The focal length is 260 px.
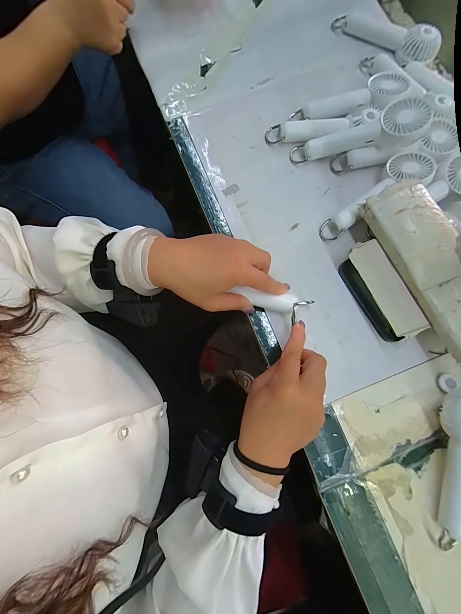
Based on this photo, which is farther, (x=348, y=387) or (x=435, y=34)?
(x=435, y=34)

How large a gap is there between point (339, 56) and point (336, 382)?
512 millimetres

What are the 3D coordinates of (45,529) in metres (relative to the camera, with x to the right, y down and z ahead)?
(-0.119, 0.143, 0.165)

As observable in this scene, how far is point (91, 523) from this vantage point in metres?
0.183

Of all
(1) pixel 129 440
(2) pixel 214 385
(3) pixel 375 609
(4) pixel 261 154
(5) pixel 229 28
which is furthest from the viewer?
(2) pixel 214 385

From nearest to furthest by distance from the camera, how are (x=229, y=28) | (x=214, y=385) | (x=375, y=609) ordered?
(x=375, y=609), (x=229, y=28), (x=214, y=385)

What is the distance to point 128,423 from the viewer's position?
9.02 inches

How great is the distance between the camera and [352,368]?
0.316 metres

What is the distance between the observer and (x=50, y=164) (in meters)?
0.540

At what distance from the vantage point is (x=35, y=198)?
0.525 meters

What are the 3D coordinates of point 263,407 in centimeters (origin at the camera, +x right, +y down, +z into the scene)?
(3.1, 9.7, 24.7)

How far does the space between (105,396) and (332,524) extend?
28.1 centimetres

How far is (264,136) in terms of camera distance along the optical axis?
0.385 m

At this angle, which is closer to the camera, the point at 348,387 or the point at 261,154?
the point at 348,387

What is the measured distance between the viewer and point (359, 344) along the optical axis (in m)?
0.323

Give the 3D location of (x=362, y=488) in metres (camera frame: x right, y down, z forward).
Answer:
(0.147, 0.203, 0.287)

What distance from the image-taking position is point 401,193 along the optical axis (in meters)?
0.303

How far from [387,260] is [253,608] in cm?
37.4

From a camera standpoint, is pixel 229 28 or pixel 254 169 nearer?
pixel 254 169

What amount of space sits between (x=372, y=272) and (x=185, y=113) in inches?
14.01

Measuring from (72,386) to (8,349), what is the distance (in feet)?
0.187

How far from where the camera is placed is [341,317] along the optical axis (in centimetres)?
32.8

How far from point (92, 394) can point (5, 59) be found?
454 millimetres
